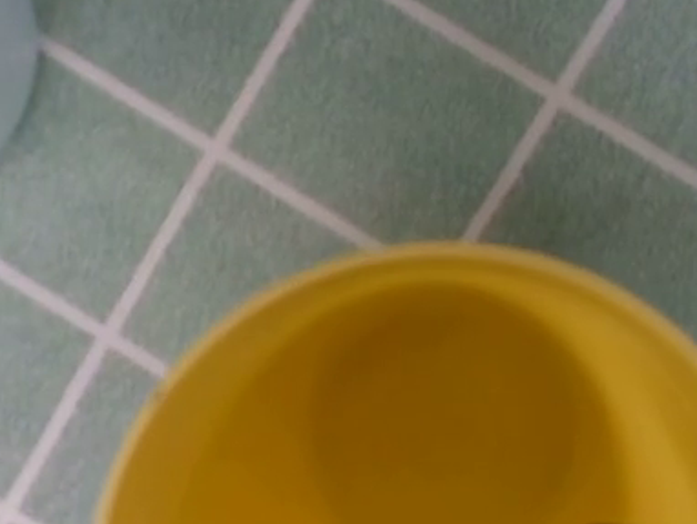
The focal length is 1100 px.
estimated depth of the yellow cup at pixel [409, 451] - 21.0 centimetres.
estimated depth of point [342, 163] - 21.0 centimetres.
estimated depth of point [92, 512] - 21.7 centimetres.
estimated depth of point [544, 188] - 20.9 centimetres.
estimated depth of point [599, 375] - 19.8 centimetres.
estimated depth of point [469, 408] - 21.0 centimetres.
